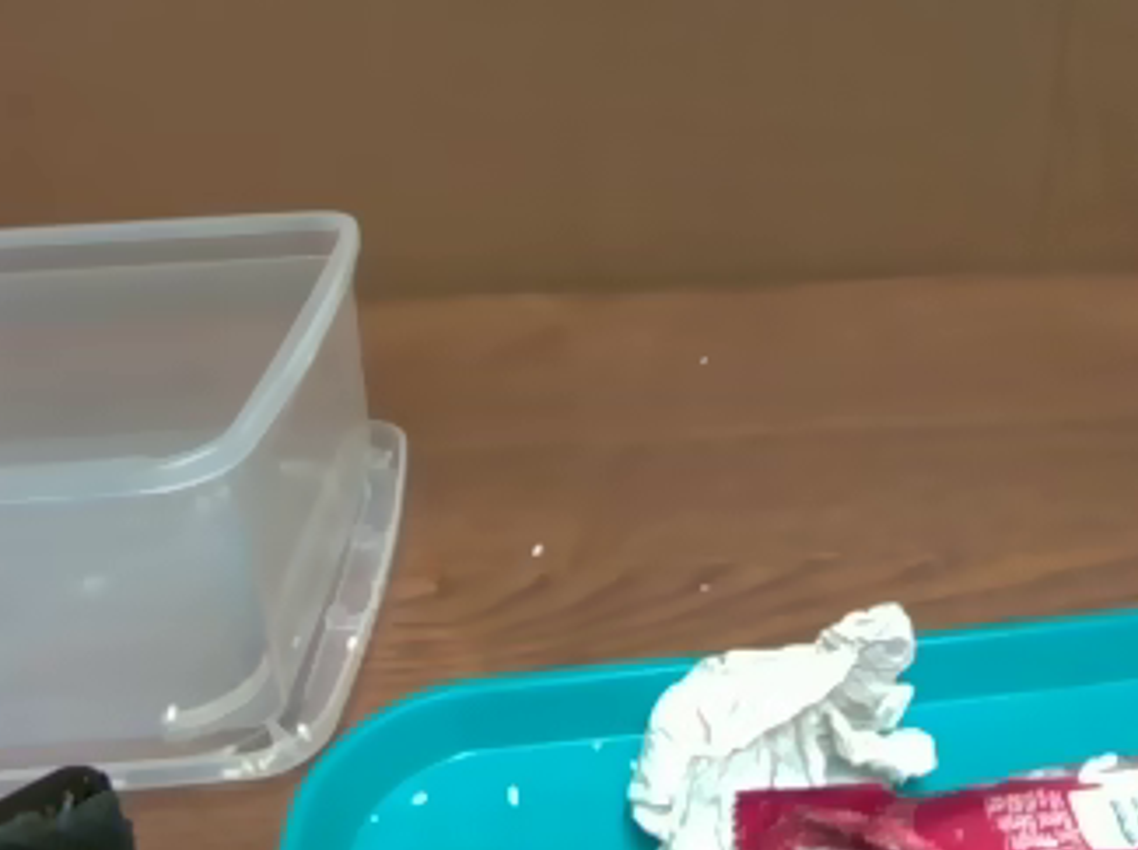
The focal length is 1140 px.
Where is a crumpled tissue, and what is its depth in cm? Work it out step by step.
Pixel: (775, 725)
Opposite edges: (629, 797), (904, 713)
Apparent span = sqrt((904 - 629)^2 + (797 - 713)^2) = 288 px
Real span: about 7.7 cm
Depth = focal length * real span / apparent span = 1140 * 7.7 / 288 = 30.5 cm
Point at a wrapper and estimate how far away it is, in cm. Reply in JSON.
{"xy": [989, 841], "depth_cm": 27.6}
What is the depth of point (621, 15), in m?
0.55
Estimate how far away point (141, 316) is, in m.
0.43
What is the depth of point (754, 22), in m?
0.55
